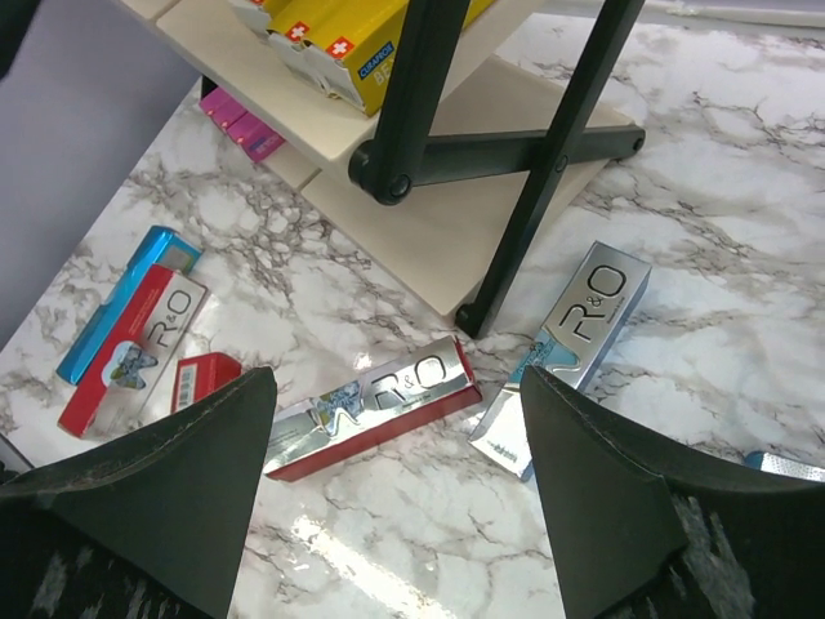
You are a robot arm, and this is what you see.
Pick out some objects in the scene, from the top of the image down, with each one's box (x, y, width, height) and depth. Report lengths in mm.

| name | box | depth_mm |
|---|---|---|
| yellow box | [303, 0, 191, 116] | 223 |
| yellow box | [268, 0, 75, 93] | 248 |
| pink box | [227, 112, 58, 50] | 557 |
| blue silver box | [57, 226, 144, 160] | 545 |
| blue silver box | [469, 241, 182, 239] | 377 |
| red silver box | [58, 264, 148, 173] | 502 |
| red silver box | [264, 337, 218, 144] | 392 |

